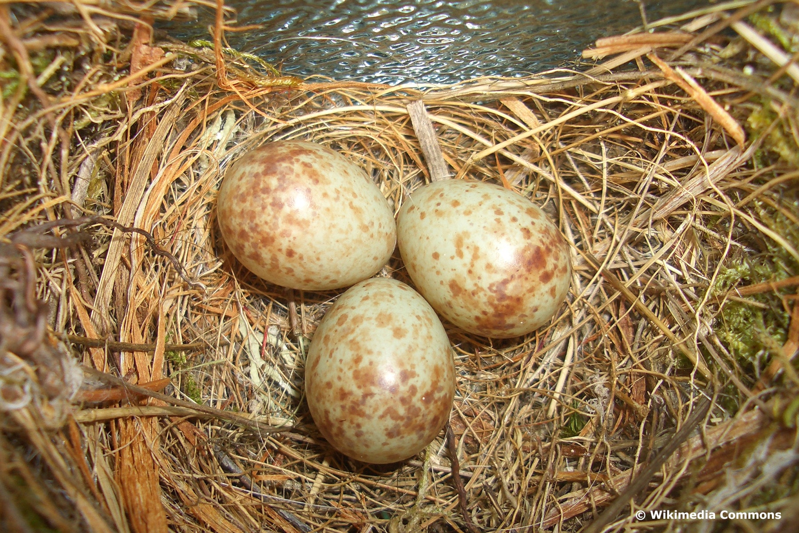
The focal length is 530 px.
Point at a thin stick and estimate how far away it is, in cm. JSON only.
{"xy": [184, 403], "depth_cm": 5.5}
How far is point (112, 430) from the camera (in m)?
0.053
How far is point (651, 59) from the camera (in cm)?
5.4
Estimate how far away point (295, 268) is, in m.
0.055
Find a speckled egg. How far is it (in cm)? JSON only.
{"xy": [380, 372], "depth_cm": 5.1}
